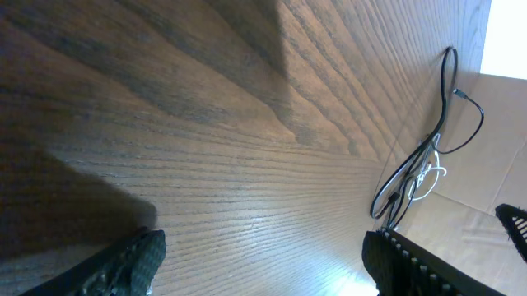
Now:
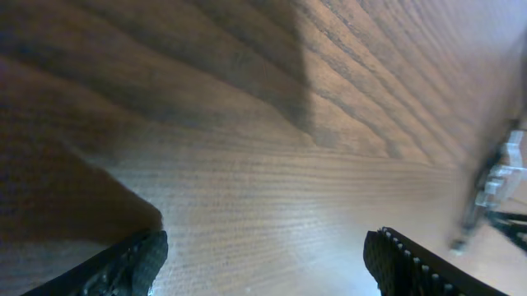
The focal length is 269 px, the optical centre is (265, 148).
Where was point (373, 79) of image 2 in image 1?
[345, 85]
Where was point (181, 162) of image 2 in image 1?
[190, 155]
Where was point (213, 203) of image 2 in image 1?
[212, 194]
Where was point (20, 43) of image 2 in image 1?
[65, 34]
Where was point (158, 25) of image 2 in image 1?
[185, 26]
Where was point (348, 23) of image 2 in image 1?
[332, 35]
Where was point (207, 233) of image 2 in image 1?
[203, 222]
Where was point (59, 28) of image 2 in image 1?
[101, 22]
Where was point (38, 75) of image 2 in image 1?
[76, 66]
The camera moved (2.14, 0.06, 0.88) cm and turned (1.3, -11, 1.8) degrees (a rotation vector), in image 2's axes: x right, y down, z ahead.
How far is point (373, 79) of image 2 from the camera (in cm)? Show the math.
Match in image 1: (345, 85)
Lens distortion: small
Without the rotation = (345, 85) rotated by (-1.3, 11, -1.8) degrees = (403, 83)
Disparity in x = 403 - 373 = 30 px
Pixels from centre = 403 - 265 = 138 px
Depth = (focal length · move right - pixels from centre · move ahead) / disparity = (269 · 2.14 - 138 · 0.88) / 30 = (575.66 - 121.44) / 30 = 454.22 / 30 = 15.1 cm
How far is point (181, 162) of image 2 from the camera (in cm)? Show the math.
Match in image 1: (190, 155)
Lens distortion: small
Without the rotation = (190, 155) rotated by (-1.3, 11, -1.8) degrees = (244, 162)
Disparity in x = 244 - 181 = 63 px
Pixels from centre = 244 - 265 = -21 px
Depth = (focal length · move right - pixels from centre · move ahead) / disparity = (269 · 2.14 - (-21) · 0.88) / 63 = (575.66 - (-18.48)) / 63 = 594.14 / 63 = 9.4 cm
